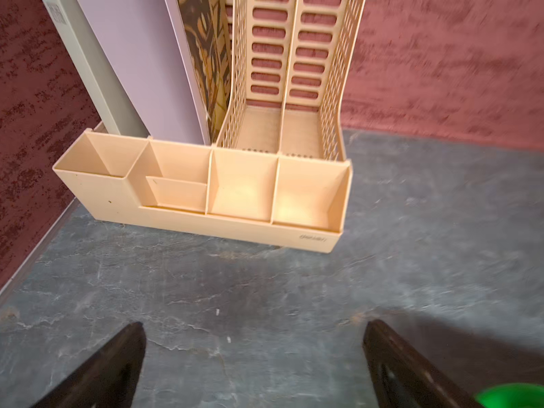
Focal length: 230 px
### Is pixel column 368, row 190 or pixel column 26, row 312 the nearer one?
It's pixel column 26, row 312.

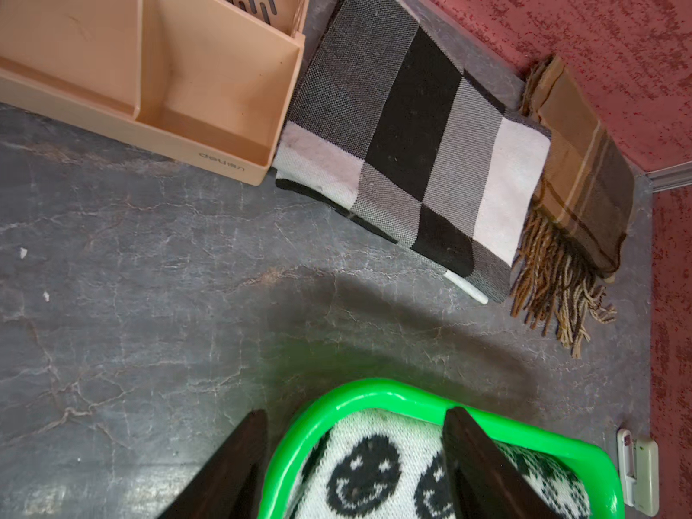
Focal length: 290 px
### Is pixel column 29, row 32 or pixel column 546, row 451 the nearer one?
It's pixel column 29, row 32.

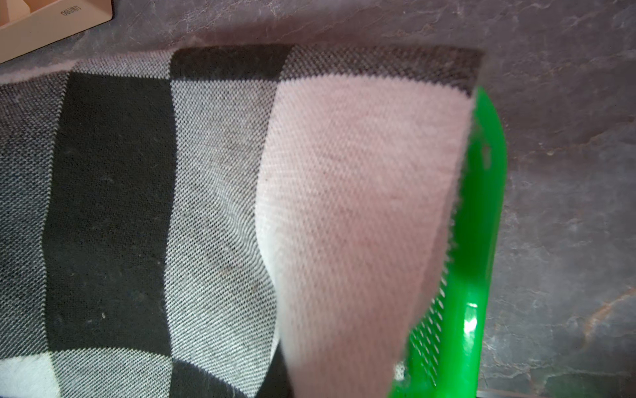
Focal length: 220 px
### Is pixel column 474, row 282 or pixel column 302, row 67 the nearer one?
It's pixel column 302, row 67.

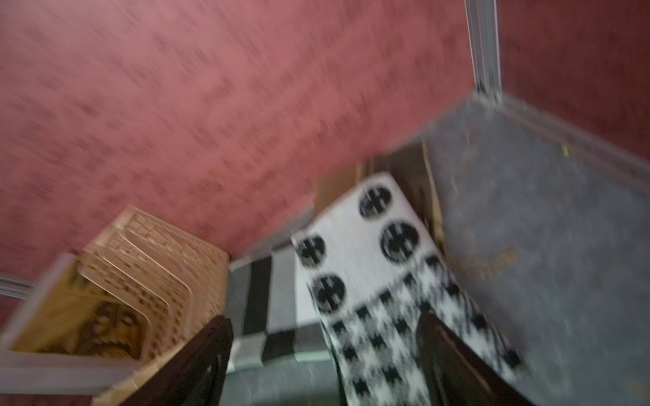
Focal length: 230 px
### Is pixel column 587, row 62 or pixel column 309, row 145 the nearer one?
It's pixel column 587, row 62.

